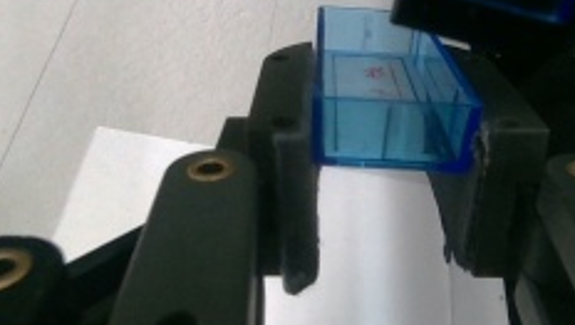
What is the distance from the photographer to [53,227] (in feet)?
0.649

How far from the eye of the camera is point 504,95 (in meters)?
0.094

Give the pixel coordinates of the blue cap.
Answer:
[385, 93]

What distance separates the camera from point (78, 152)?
0.214 m

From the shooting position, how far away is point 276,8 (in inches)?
10.77

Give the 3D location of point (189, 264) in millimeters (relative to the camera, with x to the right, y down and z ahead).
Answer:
(-11, 12, 63)

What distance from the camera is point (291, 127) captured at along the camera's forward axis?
8.6cm

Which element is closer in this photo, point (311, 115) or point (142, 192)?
point (311, 115)

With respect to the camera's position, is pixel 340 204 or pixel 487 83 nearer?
pixel 487 83

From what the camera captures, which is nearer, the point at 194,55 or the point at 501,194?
the point at 501,194

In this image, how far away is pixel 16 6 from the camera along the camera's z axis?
9.73 inches

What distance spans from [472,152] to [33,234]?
16.1 centimetres

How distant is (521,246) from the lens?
0.089 metres

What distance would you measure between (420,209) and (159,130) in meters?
0.114

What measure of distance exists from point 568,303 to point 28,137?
0.653ft

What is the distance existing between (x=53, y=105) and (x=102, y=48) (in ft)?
0.117

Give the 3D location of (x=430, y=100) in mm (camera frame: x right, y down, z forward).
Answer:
(24, -10, 89)

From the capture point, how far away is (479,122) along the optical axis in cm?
8.7
